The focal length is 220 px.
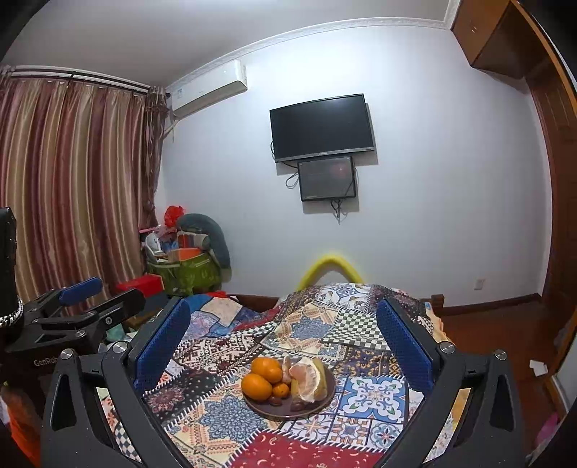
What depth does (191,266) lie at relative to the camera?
1662 mm

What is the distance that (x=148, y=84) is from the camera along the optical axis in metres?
1.680

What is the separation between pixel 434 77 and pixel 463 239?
126.0 centimetres

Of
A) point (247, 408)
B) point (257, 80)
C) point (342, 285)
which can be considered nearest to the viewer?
point (247, 408)

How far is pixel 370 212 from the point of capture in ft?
4.848

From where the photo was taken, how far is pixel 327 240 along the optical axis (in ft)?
5.344

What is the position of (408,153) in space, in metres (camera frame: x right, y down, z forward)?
(0.883, -0.597, 1.288)

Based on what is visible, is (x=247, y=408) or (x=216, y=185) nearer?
(x=247, y=408)

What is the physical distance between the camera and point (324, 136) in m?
1.422

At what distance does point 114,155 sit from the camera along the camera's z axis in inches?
59.13

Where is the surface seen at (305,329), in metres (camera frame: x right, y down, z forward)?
(0.076, 0.288, 0.663)

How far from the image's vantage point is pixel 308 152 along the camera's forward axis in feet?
4.869

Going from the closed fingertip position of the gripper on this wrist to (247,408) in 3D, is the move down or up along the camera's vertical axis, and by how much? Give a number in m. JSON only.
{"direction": "down", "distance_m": 0.295}

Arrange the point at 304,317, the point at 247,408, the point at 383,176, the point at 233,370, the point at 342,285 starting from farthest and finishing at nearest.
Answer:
1. the point at 383,176
2. the point at 342,285
3. the point at 304,317
4. the point at 233,370
5. the point at 247,408

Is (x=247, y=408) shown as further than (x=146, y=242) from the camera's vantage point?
No

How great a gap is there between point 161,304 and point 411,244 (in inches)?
66.76

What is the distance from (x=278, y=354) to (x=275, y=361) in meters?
0.123

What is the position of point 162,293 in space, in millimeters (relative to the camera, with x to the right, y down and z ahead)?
(-716, 332, 1183)

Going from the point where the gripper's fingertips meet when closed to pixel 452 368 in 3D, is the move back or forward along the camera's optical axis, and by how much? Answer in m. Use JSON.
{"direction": "back", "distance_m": 0.075}

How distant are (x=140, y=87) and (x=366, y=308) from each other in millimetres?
2776

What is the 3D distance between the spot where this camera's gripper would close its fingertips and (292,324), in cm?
59.4

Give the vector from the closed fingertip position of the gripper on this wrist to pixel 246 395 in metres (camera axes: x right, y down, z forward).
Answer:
(-0.072, 0.277, 0.234)

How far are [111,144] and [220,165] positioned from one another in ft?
3.636

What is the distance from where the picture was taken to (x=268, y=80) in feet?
5.048

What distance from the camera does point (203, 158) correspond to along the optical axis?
1.893 metres

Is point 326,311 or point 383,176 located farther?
point 383,176

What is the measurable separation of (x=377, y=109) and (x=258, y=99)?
965 mm
